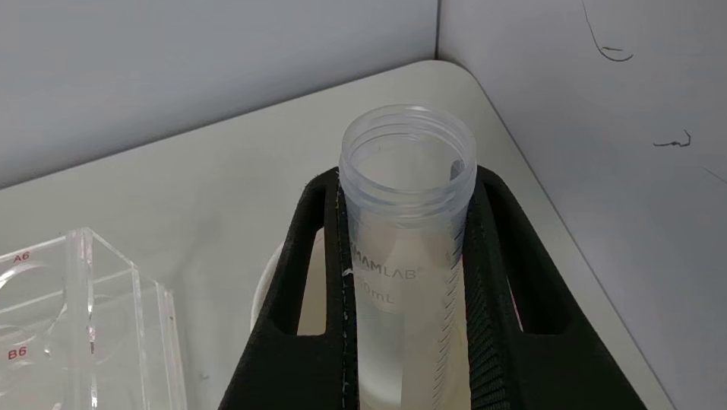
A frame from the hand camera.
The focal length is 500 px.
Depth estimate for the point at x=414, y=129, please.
About 16.1 cm.
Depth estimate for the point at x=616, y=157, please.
About 18.6 cm.
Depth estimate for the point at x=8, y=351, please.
About 16.6 cm.
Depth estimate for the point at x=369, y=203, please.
About 14.3 cm.
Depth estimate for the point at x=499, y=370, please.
About 10.2 cm.
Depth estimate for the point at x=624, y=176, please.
About 18.5 cm.
